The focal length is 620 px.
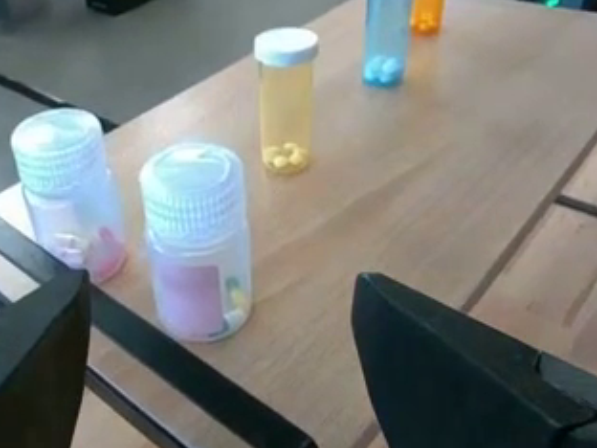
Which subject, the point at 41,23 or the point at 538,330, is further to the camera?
the point at 41,23

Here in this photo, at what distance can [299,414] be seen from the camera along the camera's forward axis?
192mm

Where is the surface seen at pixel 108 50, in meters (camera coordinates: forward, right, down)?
(2.803, -0.900, -0.823)

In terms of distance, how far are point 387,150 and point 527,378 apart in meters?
0.236

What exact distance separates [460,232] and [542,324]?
7.64 inches

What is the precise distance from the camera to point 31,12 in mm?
3228

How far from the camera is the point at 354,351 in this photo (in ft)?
0.694

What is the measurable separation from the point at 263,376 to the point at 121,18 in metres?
3.281

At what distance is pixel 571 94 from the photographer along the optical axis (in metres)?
0.350

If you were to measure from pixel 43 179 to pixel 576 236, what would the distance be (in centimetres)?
40.8

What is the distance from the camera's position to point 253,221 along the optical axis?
26.3 cm

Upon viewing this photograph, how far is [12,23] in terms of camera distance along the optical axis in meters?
3.108

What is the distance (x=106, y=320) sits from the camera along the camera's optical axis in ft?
0.574

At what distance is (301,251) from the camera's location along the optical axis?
0.248m

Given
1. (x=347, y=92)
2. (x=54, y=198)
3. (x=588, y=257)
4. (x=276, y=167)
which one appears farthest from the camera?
(x=588, y=257)

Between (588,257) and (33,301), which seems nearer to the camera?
(33,301)

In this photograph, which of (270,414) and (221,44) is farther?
(221,44)

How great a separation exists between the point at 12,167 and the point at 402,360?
222.0cm

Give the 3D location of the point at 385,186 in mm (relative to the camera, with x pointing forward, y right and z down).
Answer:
(283, 36, -17)

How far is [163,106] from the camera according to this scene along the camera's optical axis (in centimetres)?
33.6

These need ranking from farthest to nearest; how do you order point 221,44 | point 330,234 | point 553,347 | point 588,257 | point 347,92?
1. point 221,44
2. point 588,257
3. point 553,347
4. point 347,92
5. point 330,234

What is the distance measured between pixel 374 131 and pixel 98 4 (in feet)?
10.898

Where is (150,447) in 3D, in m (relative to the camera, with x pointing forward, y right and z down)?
(0.336, -0.082, 0.122)
